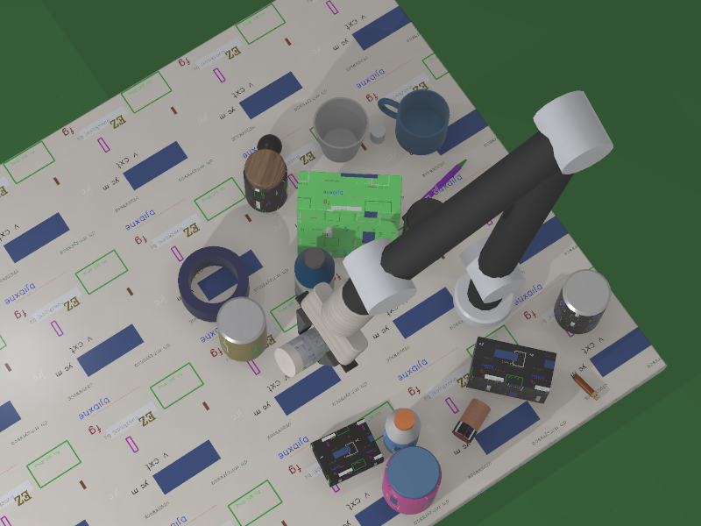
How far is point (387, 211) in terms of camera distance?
2.714m

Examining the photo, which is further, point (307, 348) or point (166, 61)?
point (166, 61)

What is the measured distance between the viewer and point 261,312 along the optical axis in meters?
2.780

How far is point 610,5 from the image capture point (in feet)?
13.182

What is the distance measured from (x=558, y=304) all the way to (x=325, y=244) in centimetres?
37.0

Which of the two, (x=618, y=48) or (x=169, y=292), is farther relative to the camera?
(x=618, y=48)

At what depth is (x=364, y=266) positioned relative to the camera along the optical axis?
2427 millimetres

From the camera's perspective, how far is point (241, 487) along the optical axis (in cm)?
280.8

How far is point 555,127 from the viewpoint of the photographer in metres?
2.288

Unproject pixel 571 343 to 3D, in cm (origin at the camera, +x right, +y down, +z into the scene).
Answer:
(34.5, 12.5, 289.0)

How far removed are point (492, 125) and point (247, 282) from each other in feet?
3.956

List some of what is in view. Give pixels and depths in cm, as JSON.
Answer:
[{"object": "bottle", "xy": [313, 269], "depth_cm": 276.8}, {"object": "can", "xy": [582, 302], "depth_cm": 279.5}]

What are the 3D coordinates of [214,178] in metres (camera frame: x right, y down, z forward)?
(-0.217, -0.135, 2.961)

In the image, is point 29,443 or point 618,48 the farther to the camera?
point 618,48

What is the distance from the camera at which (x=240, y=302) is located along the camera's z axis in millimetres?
2784

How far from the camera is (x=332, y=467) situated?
9.166 ft

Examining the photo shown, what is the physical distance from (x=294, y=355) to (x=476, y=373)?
31.0cm

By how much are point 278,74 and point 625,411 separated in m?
1.157
